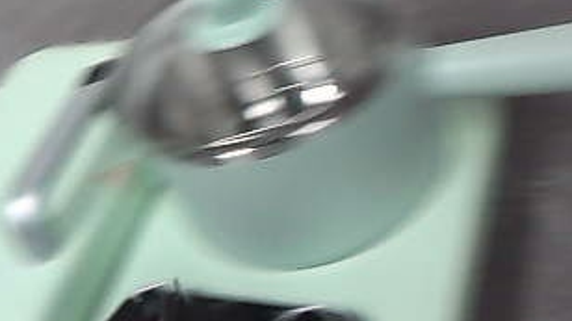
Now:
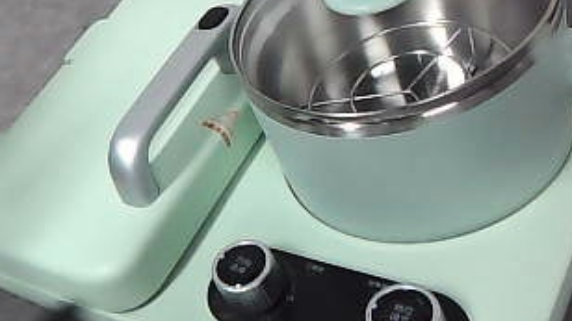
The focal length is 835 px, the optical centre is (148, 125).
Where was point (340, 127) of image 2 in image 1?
[226, 156]
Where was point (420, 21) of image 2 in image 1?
[295, 58]
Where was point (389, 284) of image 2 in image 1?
[292, 309]
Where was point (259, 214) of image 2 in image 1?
[161, 258]
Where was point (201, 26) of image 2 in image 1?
[84, 83]
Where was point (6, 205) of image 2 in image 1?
out of view
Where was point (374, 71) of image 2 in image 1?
[258, 109]
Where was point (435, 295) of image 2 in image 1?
[341, 312]
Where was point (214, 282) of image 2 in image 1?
out of view
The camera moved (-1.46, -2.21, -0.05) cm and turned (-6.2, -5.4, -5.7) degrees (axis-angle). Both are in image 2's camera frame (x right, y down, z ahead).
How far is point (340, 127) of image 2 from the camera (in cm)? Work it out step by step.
In image 1: (226, 156)
Lens distortion: small
With the camera's turn undone = (226, 156) rotated by (6.2, 5.4, 5.7) degrees = (307, 77)
Disparity in y = 77 - 127 = -50 px
Pixels from centre = 77 - 125 = -48 px
Depth = (focal length × move down - pixels from centre × move ahead) / disparity = (835 × (-2.21) - (-48) × (-0.05)) / (-50) = (-1845.35 - 2.4) / (-50) = -1847.75 / (-50) = 37.0 cm
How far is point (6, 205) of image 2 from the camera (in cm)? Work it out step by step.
In image 1: out of view, so can't triangulate
Depth ≈ 51.4 cm
